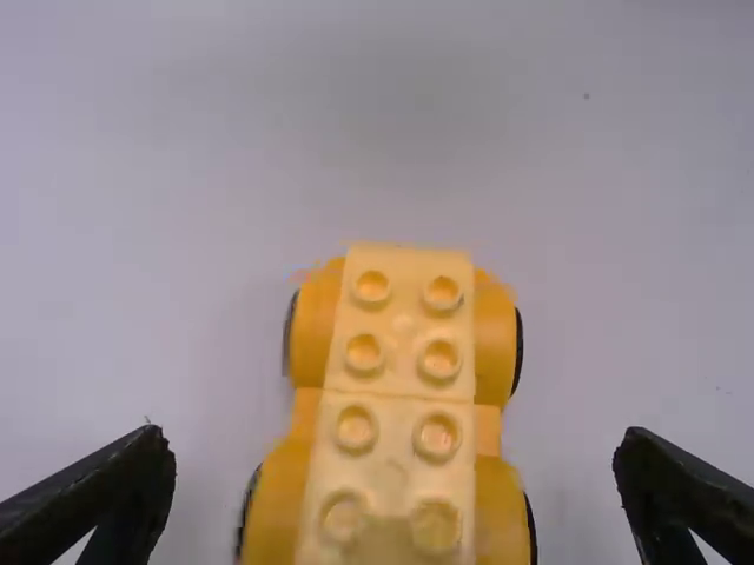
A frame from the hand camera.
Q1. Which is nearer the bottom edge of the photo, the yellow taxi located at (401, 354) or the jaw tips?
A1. The jaw tips.

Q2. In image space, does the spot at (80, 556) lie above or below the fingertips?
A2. Below.

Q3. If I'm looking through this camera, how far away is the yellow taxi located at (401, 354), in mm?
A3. About 100 mm.

